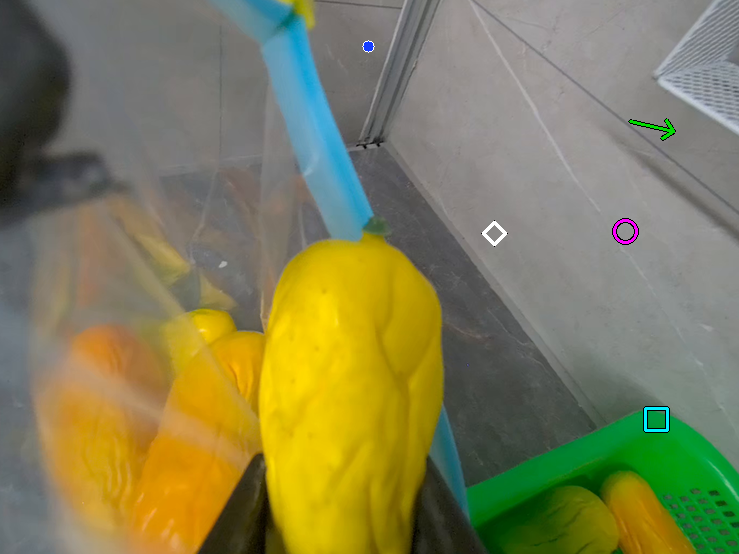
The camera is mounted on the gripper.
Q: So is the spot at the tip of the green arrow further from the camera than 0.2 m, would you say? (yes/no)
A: Yes
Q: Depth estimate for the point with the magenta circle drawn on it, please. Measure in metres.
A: 0.395 m
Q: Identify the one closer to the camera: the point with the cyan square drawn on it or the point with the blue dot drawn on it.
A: The point with the cyan square drawn on it
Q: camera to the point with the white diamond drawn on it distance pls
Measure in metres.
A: 0.526 m
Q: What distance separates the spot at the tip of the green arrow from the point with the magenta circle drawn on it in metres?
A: 0.095 m
